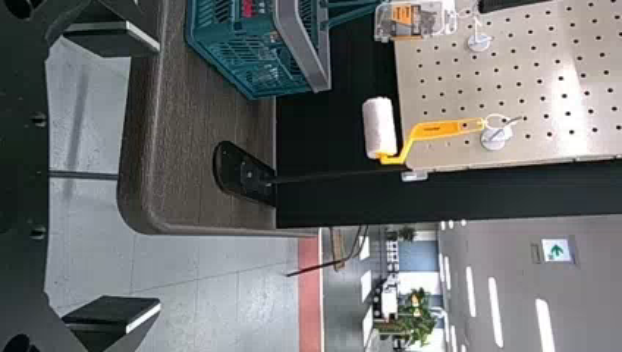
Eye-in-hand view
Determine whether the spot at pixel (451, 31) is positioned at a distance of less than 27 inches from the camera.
Yes.
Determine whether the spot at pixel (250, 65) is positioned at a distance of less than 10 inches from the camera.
No.
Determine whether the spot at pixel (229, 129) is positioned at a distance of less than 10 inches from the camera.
No.
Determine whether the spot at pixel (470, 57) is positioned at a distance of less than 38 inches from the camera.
Yes.
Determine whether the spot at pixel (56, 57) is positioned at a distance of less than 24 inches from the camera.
No.
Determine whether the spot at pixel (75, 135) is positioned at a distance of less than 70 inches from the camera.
Yes.
